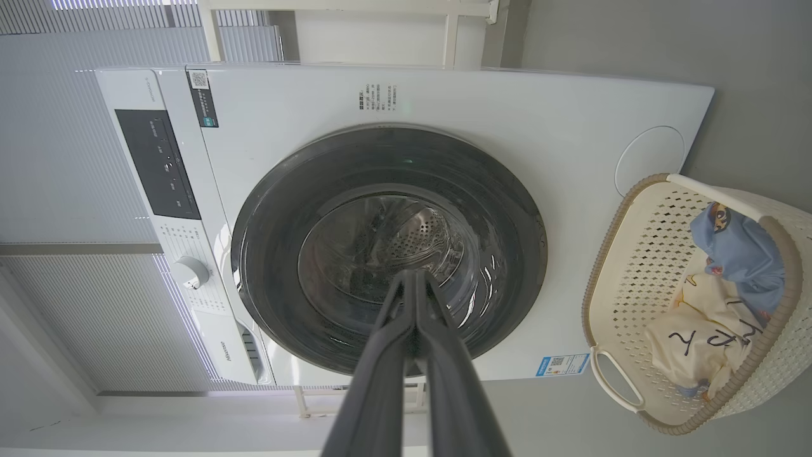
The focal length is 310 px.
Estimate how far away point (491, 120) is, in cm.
39.2
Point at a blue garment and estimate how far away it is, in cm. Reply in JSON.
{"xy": [734, 240], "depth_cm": 28.7}
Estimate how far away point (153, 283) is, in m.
1.300
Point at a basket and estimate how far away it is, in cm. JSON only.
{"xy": [647, 248], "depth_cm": 44.2}
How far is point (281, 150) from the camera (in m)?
0.398
